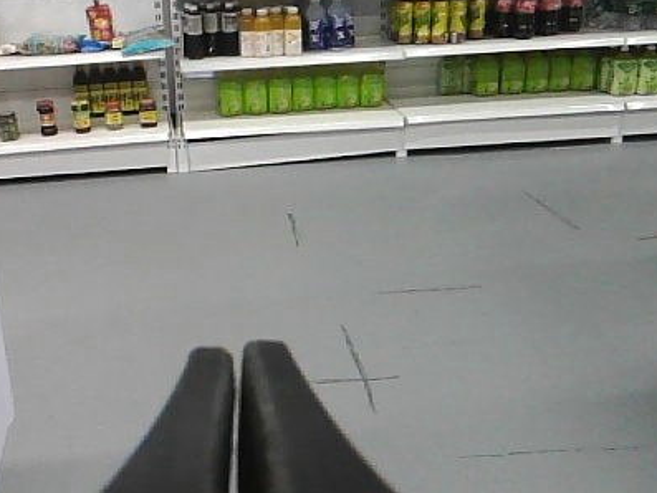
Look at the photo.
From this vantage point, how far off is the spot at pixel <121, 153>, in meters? 3.126 m
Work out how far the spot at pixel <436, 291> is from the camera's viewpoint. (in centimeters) 226.4 cm
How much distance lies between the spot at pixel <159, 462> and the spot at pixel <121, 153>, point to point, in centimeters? 316.7 cm
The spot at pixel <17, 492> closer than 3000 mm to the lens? yep
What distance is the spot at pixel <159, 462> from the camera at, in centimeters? 8.5 cm
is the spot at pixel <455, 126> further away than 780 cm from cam nope
